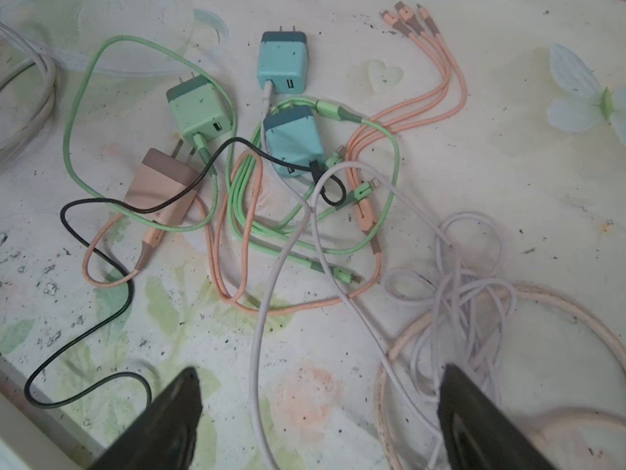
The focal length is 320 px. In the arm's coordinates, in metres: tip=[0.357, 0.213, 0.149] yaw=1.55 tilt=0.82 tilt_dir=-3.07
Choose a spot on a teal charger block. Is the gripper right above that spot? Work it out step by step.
Teal charger block: pixel (292, 133)
Spot straight below the gripper: (334, 349)
Offset right in the picture ≈ -0.030 m
Offset up in the picture ≈ 0.148 m
Picture right, in the arm's axes = (cos(yaw), sin(yaw)) = (cos(1.55), sin(1.55)) = (0.021, 1.000)
Picture up, in the arm's axes = (-sin(yaw), cos(yaw)) = (-1.000, 0.021)
Move = offset right × picture right + offset up × picture up = -0.030 × (0.021, 1.000) + 0.148 × (-1.000, 0.021) = (-0.149, -0.027) m
Goal = tip + move = (0.357, 0.213) + (-0.149, -0.027) = (0.208, 0.186) m
Length of the move = √((-0.149)² + (-0.027)²) = 0.151 m
Lined up (within 0.02 m)? 0.151 ≥ 0.02, so no
